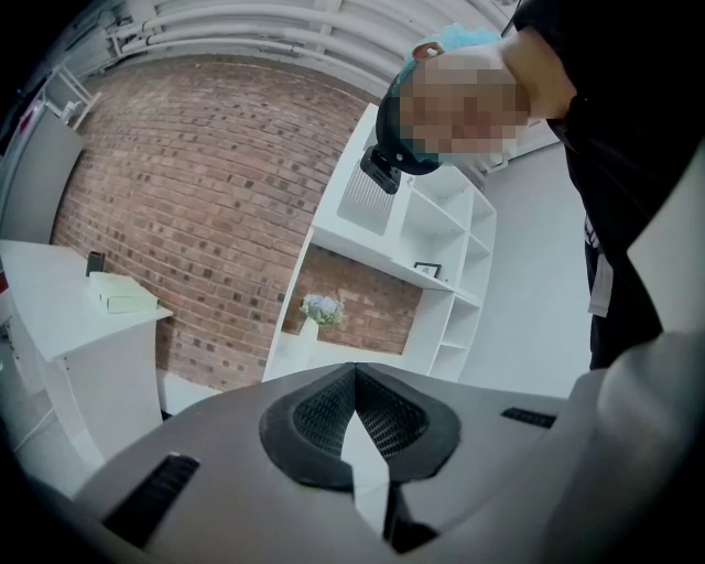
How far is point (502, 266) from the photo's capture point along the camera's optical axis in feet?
3.287

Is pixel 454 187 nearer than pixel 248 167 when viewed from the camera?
No

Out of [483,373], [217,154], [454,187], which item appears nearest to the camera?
[217,154]

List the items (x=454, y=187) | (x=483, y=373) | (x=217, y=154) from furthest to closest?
(x=483, y=373) > (x=454, y=187) > (x=217, y=154)

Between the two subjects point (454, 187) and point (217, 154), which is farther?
point (454, 187)

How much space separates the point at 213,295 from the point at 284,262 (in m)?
0.374

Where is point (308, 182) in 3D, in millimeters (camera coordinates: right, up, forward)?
(-221, 494, 750)

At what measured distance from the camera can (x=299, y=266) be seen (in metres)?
0.484

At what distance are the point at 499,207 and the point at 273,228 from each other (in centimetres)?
172.1

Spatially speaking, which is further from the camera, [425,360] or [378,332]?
[378,332]

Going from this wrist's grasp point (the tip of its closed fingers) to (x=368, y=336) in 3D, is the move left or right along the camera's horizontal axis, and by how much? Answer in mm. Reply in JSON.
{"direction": "right", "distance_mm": 78}

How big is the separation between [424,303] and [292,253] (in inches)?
29.04

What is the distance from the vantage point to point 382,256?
575 millimetres

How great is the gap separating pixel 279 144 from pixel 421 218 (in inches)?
32.84

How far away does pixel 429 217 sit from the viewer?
2.467 ft

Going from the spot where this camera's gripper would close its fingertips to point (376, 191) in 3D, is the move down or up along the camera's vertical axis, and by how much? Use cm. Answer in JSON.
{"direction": "up", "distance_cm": 37.0}

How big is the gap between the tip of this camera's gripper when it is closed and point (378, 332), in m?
0.864

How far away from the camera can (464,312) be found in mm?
884

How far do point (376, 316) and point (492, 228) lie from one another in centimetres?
92.1

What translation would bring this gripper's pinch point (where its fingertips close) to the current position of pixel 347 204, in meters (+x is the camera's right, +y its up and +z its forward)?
(-0.026, 0.301, 0.401)

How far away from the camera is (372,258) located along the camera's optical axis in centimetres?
66.3

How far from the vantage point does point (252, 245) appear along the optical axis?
0.684m

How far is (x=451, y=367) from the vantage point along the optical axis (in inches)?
33.13

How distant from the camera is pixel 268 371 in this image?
46.0 cm

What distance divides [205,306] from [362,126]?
40.44 inches

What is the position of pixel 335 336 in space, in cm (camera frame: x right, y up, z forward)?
(-9.2, -29.2, 83.9)

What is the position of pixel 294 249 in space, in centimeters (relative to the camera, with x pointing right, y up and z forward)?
(-27.5, 14.7, 75.2)
